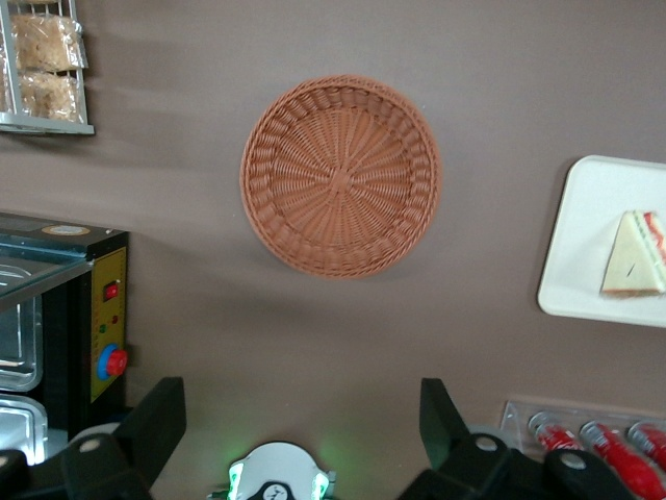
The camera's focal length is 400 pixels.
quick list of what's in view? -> wicker basket, sandwich, white tray, toaster oven, red cans, packaged bread, white device
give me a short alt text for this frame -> gripper view of food items on a grey-brown surface
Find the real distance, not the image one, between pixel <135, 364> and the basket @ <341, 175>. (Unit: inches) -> Around 20 inches
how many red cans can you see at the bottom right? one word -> three
